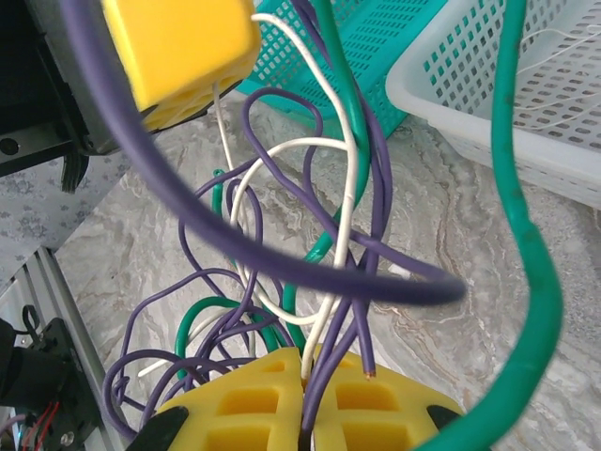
**Which is the more distant of the spot at pixel (573, 346) and the spot at pixel (470, 64)? Use a full sentence.**
From the camera's viewpoint, the farther of the spot at pixel (573, 346) and the spot at pixel (470, 64) is the spot at pixel (470, 64).

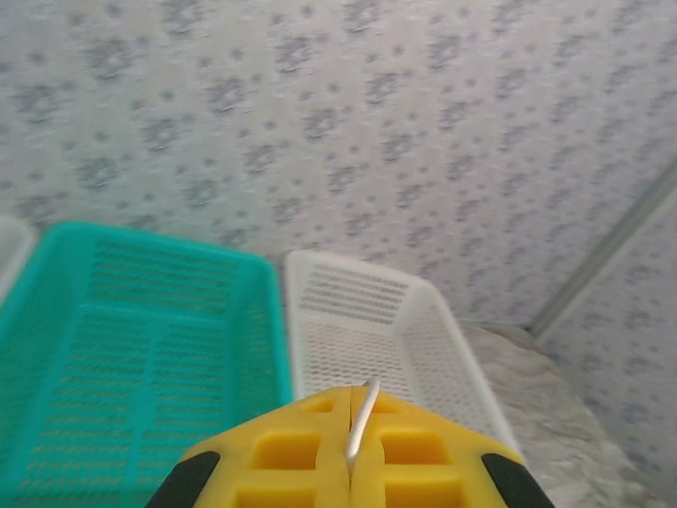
**Which is the more distant of the spot at pixel (325, 314) and the spot at pixel (588, 336)? Use a full sentence.**
From the camera's viewpoint, the farther of the spot at pixel (325, 314) and the spot at pixel (588, 336) is the spot at pixel (588, 336).

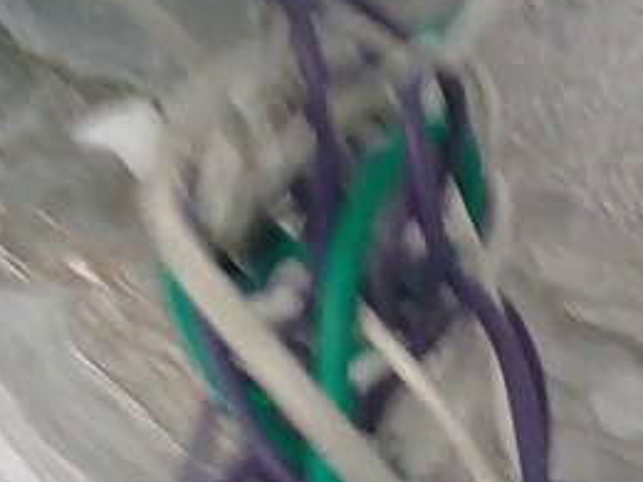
**Which is the more distant of the spot at pixel (624, 117) and the spot at pixel (560, 347)? Use a full sentence.**
From the camera's viewpoint, the farther of the spot at pixel (624, 117) and the spot at pixel (560, 347) is the spot at pixel (624, 117).

